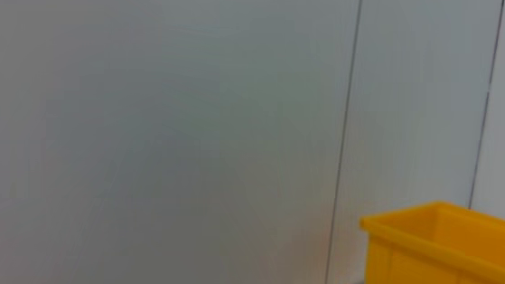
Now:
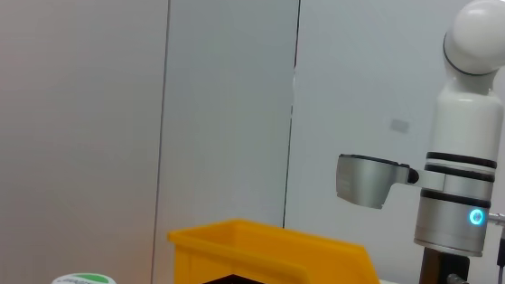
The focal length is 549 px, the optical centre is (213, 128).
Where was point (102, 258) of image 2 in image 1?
[277, 240]
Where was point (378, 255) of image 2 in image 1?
out of view
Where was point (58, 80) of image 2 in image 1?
[240, 21]
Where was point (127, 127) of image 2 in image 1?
[314, 81]
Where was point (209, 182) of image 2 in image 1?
[397, 149]
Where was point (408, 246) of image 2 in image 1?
out of view
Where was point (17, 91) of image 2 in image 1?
[194, 37]
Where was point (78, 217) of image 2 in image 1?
[254, 192]
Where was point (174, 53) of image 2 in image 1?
out of view
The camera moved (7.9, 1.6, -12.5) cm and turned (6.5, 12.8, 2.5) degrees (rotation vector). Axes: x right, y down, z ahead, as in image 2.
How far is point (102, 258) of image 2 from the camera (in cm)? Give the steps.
Match in image 1: (277, 240)
Lens distortion: small
With the camera's turn undone = (277, 240) rotated by (-6.5, -12.8, -2.5) degrees = (160, 306)
Parallax in x = 160 − 102 = 58 px
Pixels from centre = 160 − 213 = -53 px
Depth = (focal length × move right − pixels from centre × move ahead) ÷ parallax = (549 × 7.9 − (-53) × (-12.5)) ÷ 58 = (4337.1 − 662.5) ÷ 58 = 3674.6 ÷ 58 = 63.4 cm
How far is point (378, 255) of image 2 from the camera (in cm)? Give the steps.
Match in image 1: out of view, so can't triangulate
Depth by eye ≈ 98.4 cm
